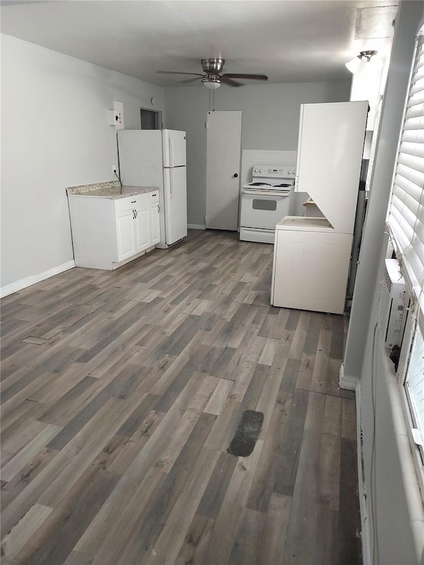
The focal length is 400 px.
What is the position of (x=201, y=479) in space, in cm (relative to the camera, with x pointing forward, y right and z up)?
(186, -5, -93)

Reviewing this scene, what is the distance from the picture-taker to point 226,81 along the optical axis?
4875 millimetres

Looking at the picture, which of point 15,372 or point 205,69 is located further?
point 205,69

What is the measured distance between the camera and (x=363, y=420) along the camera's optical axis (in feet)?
6.71

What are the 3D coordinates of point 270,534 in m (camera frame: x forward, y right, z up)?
(1.60, 0.24, -1.02)

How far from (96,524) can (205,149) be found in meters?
6.42

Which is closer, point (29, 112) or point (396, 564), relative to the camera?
point (396, 564)

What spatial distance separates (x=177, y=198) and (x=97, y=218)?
1650 millimetres

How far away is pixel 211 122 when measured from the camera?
6879mm

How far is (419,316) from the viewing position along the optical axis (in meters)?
1.10

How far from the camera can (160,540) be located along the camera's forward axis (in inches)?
61.6

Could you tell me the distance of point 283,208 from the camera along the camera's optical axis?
6125mm

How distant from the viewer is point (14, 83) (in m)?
3.86

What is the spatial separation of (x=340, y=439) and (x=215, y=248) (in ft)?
13.8

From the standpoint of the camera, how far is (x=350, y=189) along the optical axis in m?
3.39

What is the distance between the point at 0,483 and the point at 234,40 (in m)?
3.95

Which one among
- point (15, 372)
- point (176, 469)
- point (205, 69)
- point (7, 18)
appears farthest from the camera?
point (205, 69)

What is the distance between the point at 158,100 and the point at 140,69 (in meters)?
1.56

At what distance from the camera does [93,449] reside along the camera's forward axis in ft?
6.66

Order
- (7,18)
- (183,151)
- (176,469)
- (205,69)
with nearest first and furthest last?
(176,469) < (7,18) < (205,69) < (183,151)

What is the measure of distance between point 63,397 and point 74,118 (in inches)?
143

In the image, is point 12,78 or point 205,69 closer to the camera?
point 12,78

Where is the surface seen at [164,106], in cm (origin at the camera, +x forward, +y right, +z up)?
(710, -85, 315)
